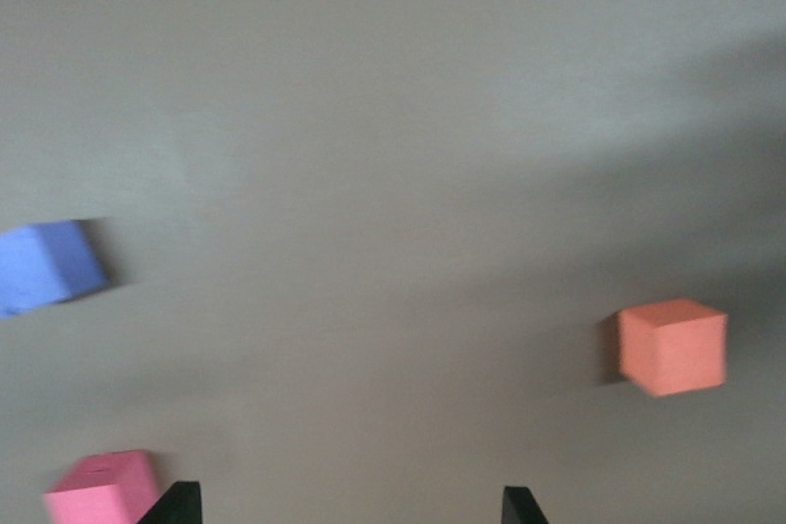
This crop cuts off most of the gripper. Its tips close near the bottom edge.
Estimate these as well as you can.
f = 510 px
how far ahead of the gripper tips is the purple-blue block at <25, 269> along its axis
I need it in mm.
226mm more.
Which way is the orange block at <672, 339> from the gripper, left or right?
For the orange block at <672, 339>, it's right.
Horizontal and vertical move so the jaws point at the purple-blue block at <25, 269>? I need it in mm.
Needs 262mm left and 82mm up to point at the purple-blue block at <25, 269>.
Is the pinkish-red block at <100, 499> still farther away than 100mm along the line the tool tip is pointing?
yes
How far does the camera sit from the orange block at <672, 339>? I need it in mm.
Its depth is about 410mm.
